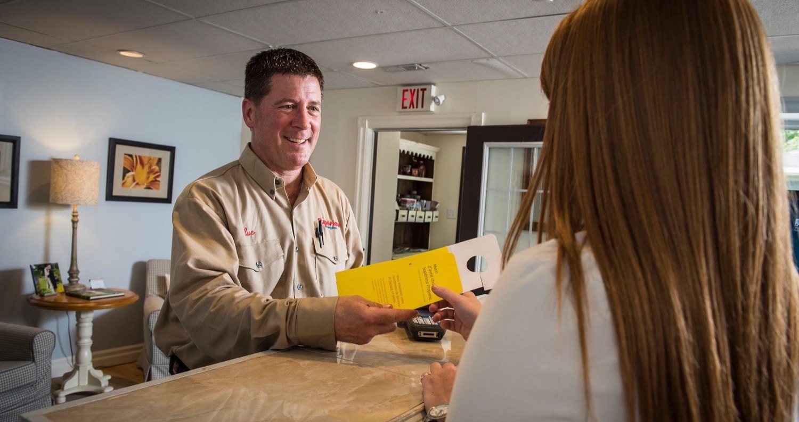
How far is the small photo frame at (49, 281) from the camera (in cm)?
393.0
